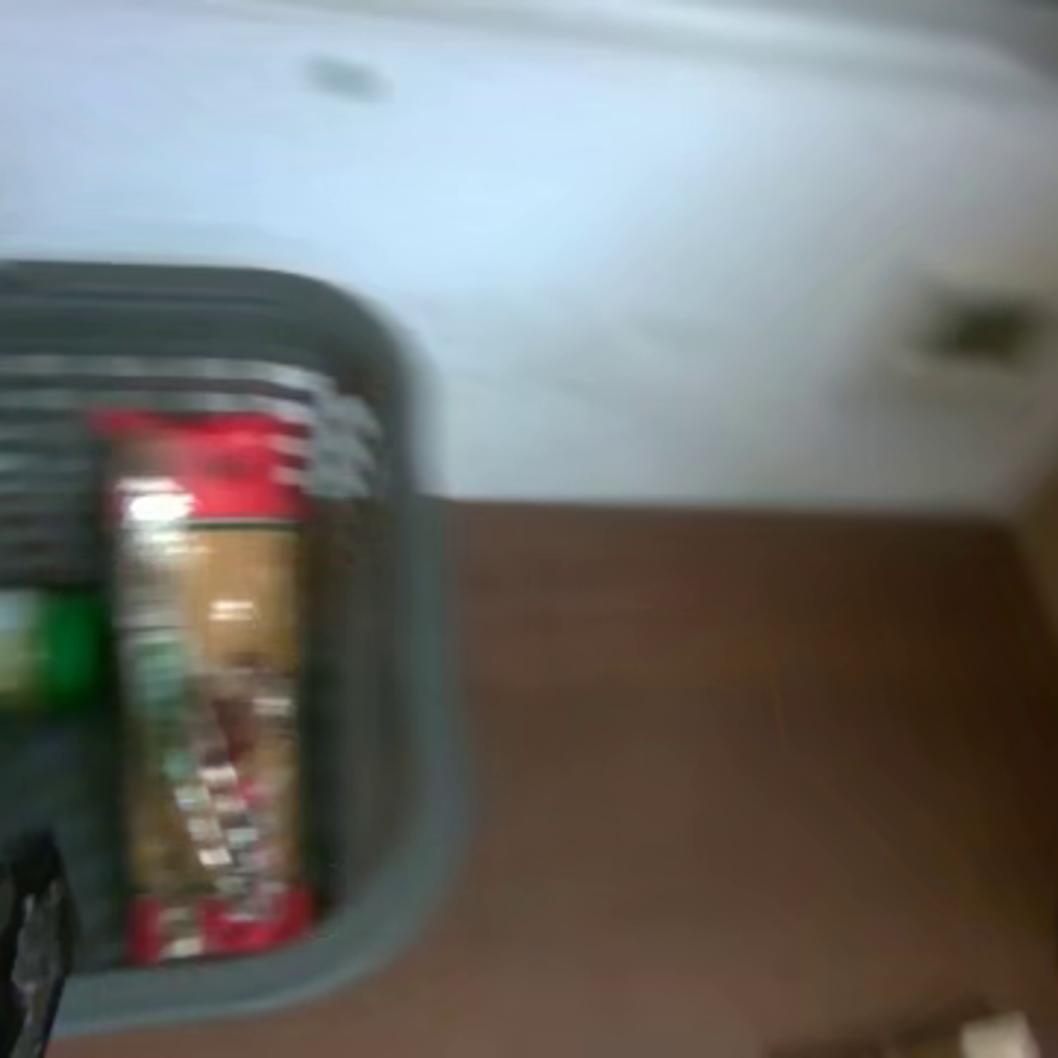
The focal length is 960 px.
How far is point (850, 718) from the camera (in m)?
0.695
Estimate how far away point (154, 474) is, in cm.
45.5
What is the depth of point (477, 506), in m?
0.731
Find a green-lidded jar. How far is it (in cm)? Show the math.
Position in the image: (4, 645)
Opposite edges: (1, 589), (1, 709)
Apparent size = 709 - 589 = 120 px
Physical size ~ 6.9 cm
Depth = focal length * physical size / apparent size = 960 * 6.9 / 120 = 55.2 cm
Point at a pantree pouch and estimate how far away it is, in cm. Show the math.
Position in the image: (207, 489)
Opposite edges: (123, 688), (293, 677)
Apparent size = sqrt((293 - 123)**2 + (688 - 677)**2) = 170 px
Physical size ~ 8.3 cm
Depth = focal length * physical size / apparent size = 960 * 8.3 / 170 = 46.9 cm
